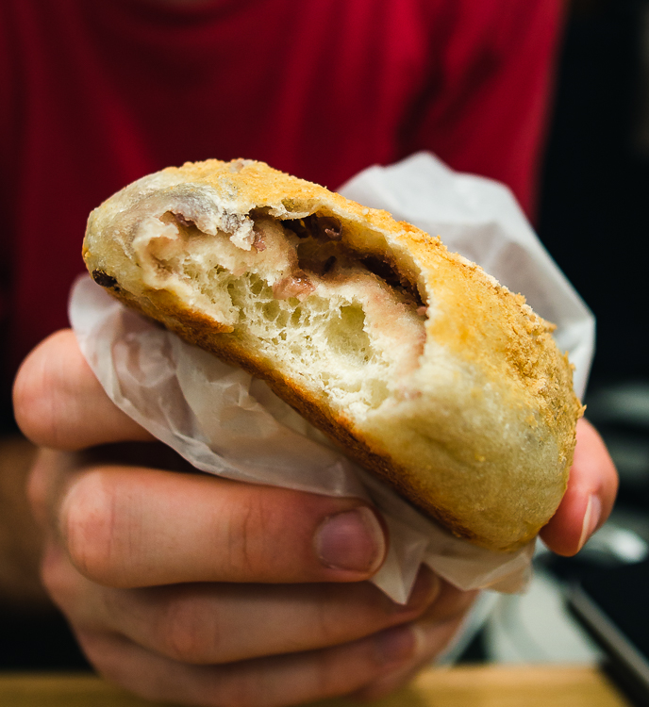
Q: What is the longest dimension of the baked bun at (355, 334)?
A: 8.8 centimeters
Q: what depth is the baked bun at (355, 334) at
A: 14.5 centimeters
